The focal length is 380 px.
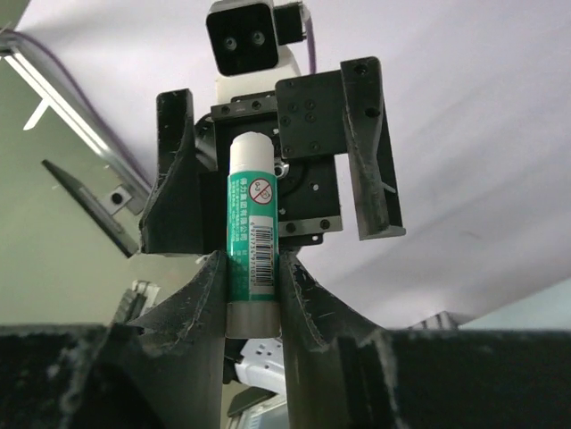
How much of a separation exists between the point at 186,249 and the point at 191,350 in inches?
5.71

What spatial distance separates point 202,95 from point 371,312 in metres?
0.516

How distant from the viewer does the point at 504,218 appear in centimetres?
64.9

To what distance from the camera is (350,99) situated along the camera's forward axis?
211 millimetres

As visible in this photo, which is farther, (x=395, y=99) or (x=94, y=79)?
(x=94, y=79)

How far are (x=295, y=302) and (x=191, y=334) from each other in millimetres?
33

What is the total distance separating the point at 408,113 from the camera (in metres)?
0.610

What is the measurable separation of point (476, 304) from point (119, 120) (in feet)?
2.401

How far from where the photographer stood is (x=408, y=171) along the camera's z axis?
647 mm

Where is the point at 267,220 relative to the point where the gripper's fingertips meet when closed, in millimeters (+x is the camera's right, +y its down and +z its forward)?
(6, -16, -9)

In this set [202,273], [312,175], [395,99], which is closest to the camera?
[202,273]

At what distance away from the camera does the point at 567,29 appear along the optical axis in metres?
0.534

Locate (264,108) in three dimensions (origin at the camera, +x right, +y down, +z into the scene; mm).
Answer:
(-14, -67, 243)

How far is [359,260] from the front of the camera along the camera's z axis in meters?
0.730

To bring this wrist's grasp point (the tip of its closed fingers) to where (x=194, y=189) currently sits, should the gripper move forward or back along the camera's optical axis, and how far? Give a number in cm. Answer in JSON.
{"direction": "forward", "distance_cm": 7.3}

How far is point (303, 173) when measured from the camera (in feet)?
0.775

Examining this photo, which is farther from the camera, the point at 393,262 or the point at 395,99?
the point at 393,262

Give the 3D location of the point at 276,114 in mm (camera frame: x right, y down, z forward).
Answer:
(-6, -63, 243)

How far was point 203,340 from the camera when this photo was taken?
0.077m

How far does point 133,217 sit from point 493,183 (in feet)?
2.152

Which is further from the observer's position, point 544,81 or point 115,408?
point 544,81

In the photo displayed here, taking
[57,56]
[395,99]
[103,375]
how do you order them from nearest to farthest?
[103,375] → [395,99] → [57,56]

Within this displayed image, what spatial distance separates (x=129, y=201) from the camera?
0.730 m

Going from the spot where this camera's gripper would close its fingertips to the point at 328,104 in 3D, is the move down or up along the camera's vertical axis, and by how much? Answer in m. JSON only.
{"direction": "up", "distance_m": 0.082}

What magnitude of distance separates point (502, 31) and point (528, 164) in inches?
7.83

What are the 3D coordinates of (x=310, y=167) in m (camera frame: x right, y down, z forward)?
(0.015, -0.028, 0.236)

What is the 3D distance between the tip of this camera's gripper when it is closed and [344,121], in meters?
0.107
